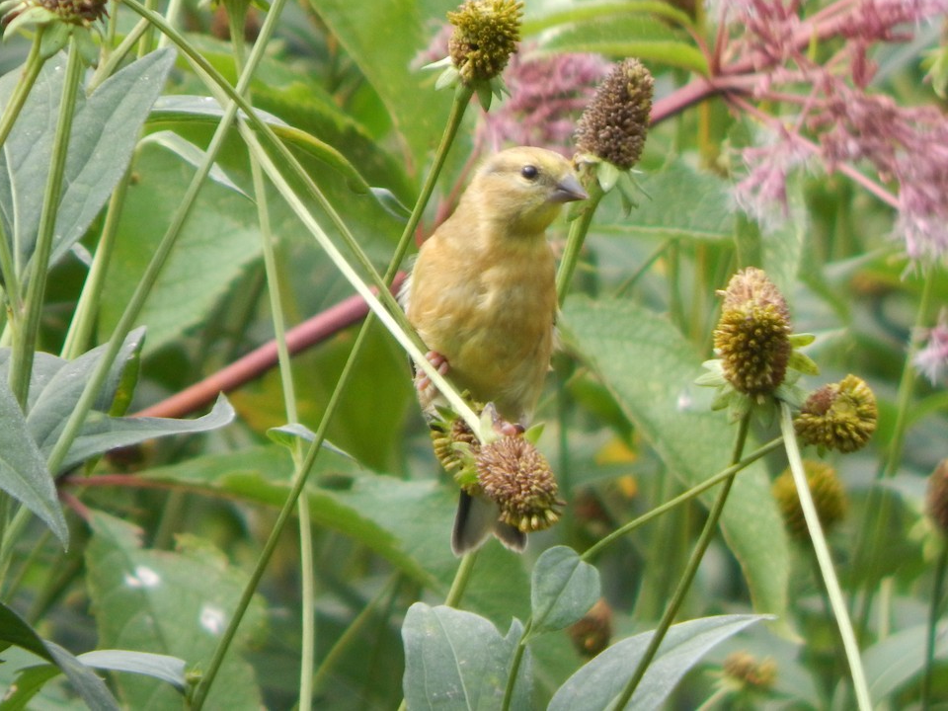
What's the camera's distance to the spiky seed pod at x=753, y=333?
45.7 cm
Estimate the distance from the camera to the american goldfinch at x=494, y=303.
62.6 cm
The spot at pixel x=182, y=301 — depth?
64.7 cm
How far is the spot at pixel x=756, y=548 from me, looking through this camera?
57.2 cm
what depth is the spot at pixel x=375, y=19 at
64.9 cm
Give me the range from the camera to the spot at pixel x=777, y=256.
60.0 cm
